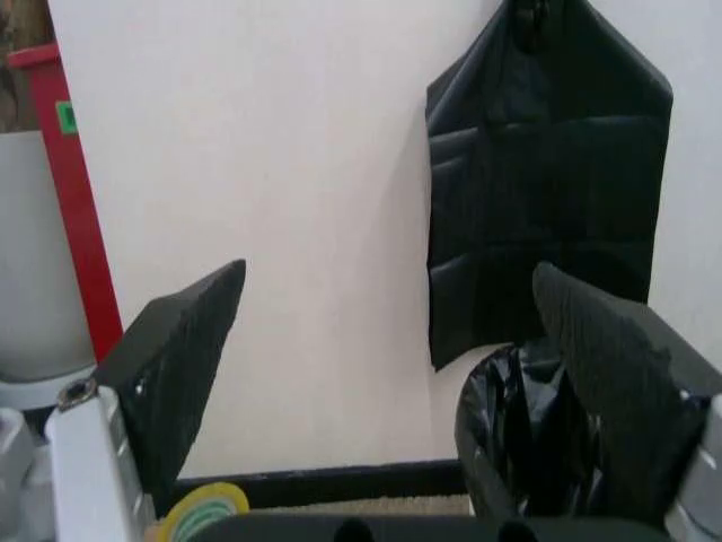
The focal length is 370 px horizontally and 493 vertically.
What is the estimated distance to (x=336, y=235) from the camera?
527 millimetres

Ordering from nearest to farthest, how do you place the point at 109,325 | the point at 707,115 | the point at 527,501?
the point at 527,501, the point at 707,115, the point at 109,325

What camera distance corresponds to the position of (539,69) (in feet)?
1.48

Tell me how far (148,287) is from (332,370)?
29.9cm

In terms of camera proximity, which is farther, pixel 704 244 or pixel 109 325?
pixel 109 325

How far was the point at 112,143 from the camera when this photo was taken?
50.4 cm

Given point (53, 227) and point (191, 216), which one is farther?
point (53, 227)

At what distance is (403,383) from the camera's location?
1.909 ft

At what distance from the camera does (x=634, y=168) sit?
455 mm

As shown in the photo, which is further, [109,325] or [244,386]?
[109,325]

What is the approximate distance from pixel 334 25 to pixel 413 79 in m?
0.11

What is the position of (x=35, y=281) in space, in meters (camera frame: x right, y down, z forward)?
(-0.674, 0.013, 0.748)

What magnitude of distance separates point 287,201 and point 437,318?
243 mm

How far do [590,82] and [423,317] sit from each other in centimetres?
31.4

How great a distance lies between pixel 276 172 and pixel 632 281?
49.5 cm

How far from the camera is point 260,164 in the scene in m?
0.51

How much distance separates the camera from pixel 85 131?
502mm

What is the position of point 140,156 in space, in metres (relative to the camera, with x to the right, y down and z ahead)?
(-0.308, -0.123, 0.507)

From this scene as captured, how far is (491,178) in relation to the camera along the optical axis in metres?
0.46

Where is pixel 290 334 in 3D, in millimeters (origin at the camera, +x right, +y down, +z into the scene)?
(-106, 72, 566)

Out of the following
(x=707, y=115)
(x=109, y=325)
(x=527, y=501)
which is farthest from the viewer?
(x=109, y=325)

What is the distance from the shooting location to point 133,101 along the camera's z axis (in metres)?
0.49

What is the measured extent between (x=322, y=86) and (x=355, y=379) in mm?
332
